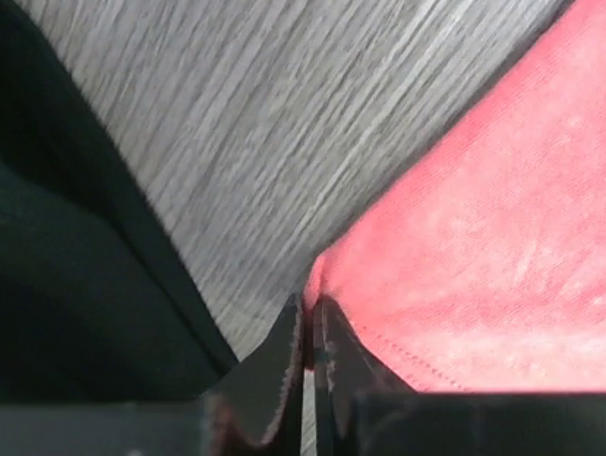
How far does the camera sit from pixel (199, 185)? [m]
about 0.145 m
Roughly how far is pixel (199, 185) from pixel (450, 71) in the actual scene? [m]
about 0.066 m
What's the depth of pixel (138, 313) in this frame? [m]
about 0.157 m
How far into the scene is pixel (163, 93), counting from the camera? [m]
about 0.136 m
From the camera, how far is pixel (75, 43)? [m]
about 0.134 m
If you stretched a string from pixel (65, 220) straight to pixel (75, 43), how long would it be? [m]
about 0.041 m
What distance is pixel (65, 220) from the camera at? [m]
about 0.138 m
Depth reading at pixel (338, 318)? [m]
about 0.125 m
